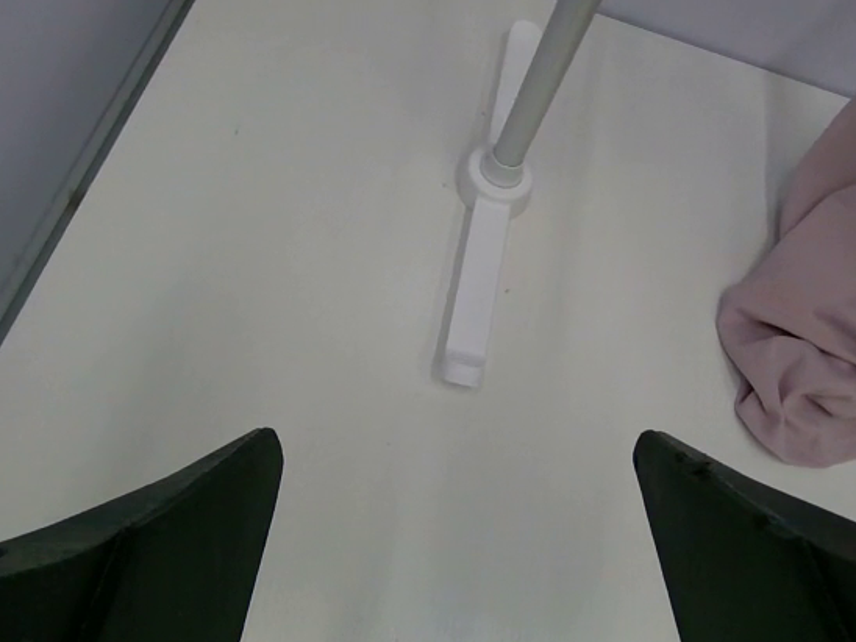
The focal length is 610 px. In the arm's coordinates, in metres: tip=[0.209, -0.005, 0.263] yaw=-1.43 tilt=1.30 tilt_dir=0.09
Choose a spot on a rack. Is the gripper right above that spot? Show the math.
Rack: pixel (477, 288)
Where the gripper would land: (378, 567)
Error right in the image ≈ 0.056 m
Error up in the image ≈ 0.197 m
Image right, in the arm's axes = (cos(yaw), sin(yaw)) = (cos(-1.43), sin(-1.43)) = (0.140, -0.990)
Image up, in the arm's axes = (-sin(yaw), cos(yaw)) = (0.990, 0.140)
Move = error right · image right + error up · image up = 0.056 · (0.140, -0.990) + 0.197 · (0.990, 0.140) = (0.203, -0.028) m
Target = tip + move = (0.209, -0.005) + (0.203, -0.028) = (0.412, -0.033) m
Distance to move = √(0.203² + (-0.028)²) = 0.205 m
Lined up (within 0.02 m)? 0.205 ≥ 0.02, so no
